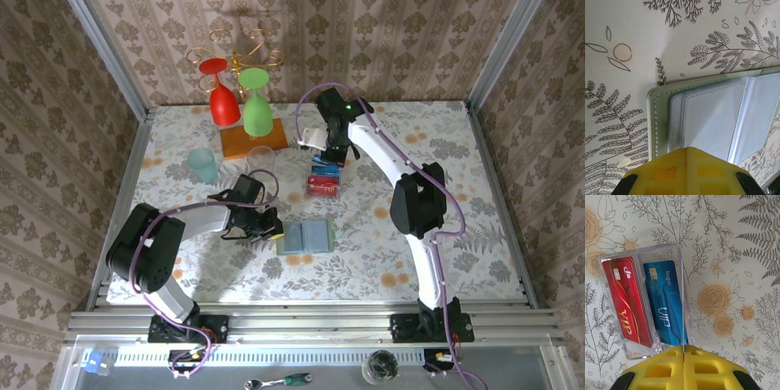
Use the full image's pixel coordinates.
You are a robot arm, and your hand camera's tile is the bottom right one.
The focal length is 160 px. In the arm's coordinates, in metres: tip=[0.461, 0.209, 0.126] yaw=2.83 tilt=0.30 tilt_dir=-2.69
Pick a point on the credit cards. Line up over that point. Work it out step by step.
Credit cards: pixel (662, 301)
Spot straight below the gripper: (669, 317)
Error right in the image ≈ -0.005 m
Error up in the image ≈ 0.014 m
Image right, in the arm's axes = (cos(yaw), sin(yaw)) = (cos(2.83), sin(2.83)) = (-0.952, 0.307)
Image up, in the arm's axes = (-sin(yaw), cos(yaw)) = (-0.307, -0.952)
Move = error right × image right + error up × image up = -0.005 × (-0.952, 0.307) + 0.014 × (-0.307, -0.952) = (0.000, -0.015) m
Target = tip + move = (0.461, 0.209) + (0.000, -0.015) = (0.461, 0.194) m
Length of the move = √(0.000² + (-0.015)²) = 0.015 m
Already lined up (within 0.02 m)? 0.015 < 0.02, so yes
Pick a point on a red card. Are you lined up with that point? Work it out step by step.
Red card: pixel (629, 300)
Spot straight below the gripper: (669, 317)
Error right in the image ≈ -0.035 m
Error up in the image ≈ 0.014 m
Image right, in the arm's axes = (cos(yaw), sin(yaw)) = (cos(2.83), sin(2.83)) = (-0.952, 0.307)
Image up, in the arm's axes = (-sin(yaw), cos(yaw)) = (-0.307, -0.952)
Move = error right × image right + error up × image up = -0.035 × (-0.952, 0.307) + 0.014 × (-0.307, -0.952) = (0.029, -0.024) m
Target = tip + move = (0.461, 0.209) + (0.029, -0.024) = (0.490, 0.185) m
Length of the move = √(0.029² + (-0.024)²) = 0.038 m
Lined up (within 0.02 m)? 0.038 ≥ 0.02, so no
